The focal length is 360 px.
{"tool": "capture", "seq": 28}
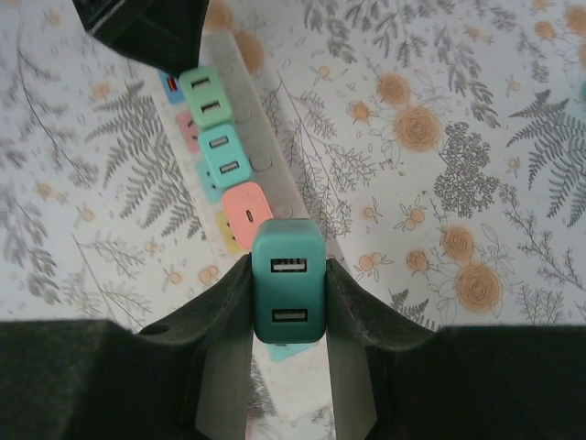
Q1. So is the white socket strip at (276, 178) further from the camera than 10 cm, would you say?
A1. yes

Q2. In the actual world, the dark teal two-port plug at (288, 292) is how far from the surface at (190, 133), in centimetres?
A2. roughly 19.5 cm

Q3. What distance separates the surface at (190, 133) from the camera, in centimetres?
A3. roughly 27.8 cm

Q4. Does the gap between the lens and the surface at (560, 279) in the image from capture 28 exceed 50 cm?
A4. no

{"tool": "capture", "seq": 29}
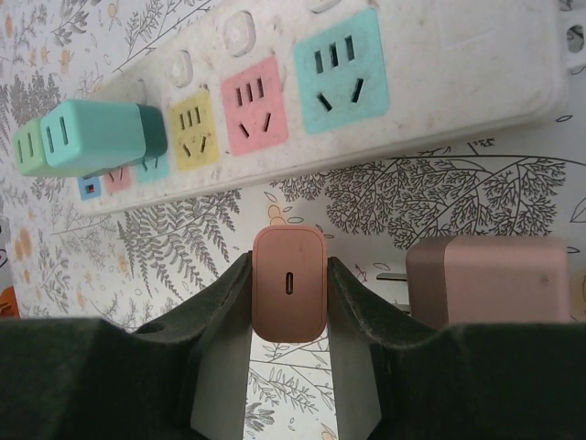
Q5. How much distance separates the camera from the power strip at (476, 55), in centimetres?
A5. roughly 9.7 cm

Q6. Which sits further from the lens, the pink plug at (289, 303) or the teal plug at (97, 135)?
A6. the teal plug

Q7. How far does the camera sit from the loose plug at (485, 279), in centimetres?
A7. roughly 10.8 cm

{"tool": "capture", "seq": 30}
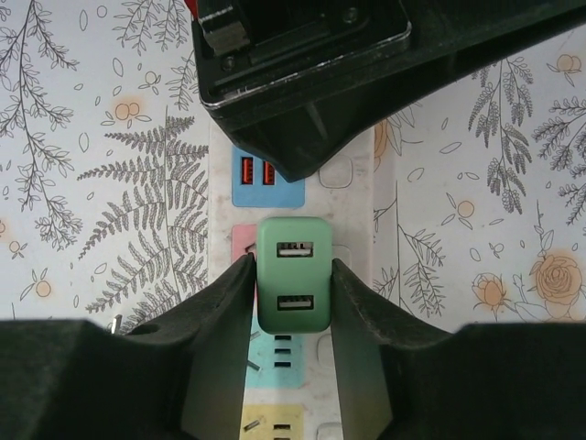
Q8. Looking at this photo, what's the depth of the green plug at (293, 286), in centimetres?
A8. roughly 12.3 cm

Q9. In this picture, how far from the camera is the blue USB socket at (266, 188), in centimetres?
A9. roughly 16.8 cm

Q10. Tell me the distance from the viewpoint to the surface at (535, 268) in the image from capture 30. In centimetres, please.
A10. roughly 20.0 cm

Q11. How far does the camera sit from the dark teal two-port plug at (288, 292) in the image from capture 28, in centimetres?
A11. roughly 12.5 cm

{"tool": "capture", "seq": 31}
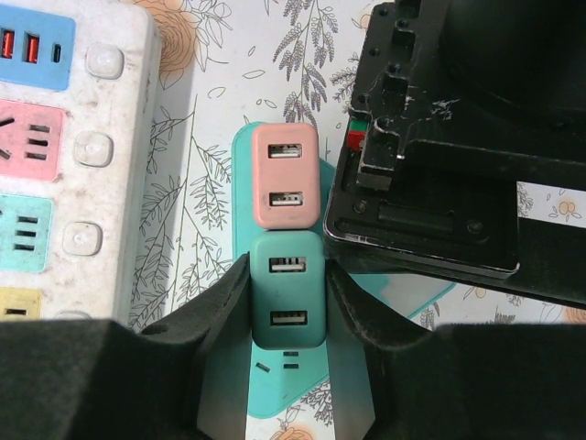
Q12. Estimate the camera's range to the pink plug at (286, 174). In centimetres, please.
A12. roughly 12.7 cm

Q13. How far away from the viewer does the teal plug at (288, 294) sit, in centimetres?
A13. roughly 12.2 cm

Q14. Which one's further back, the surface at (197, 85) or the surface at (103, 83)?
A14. the surface at (197, 85)

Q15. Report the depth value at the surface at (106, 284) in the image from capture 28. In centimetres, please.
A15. roughly 28.9 cm

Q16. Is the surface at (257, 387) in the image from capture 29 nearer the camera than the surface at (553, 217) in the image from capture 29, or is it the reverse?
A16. the surface at (553, 217) in the image from capture 29

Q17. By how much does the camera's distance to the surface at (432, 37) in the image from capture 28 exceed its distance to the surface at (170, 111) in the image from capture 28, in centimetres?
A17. roughly 5.4 cm

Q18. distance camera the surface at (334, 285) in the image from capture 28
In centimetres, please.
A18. roughly 11.0 cm

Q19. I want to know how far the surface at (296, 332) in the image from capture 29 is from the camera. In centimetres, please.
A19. roughly 13.1 cm

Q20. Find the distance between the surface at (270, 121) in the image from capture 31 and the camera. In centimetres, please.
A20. roughly 21.4 cm

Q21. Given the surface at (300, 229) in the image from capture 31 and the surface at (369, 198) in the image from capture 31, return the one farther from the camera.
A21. the surface at (300, 229) in the image from capture 31

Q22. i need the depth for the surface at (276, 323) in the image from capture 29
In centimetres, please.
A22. roughly 13.1 cm

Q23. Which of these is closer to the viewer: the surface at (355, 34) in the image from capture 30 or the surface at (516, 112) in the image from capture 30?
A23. the surface at (355, 34) in the image from capture 30

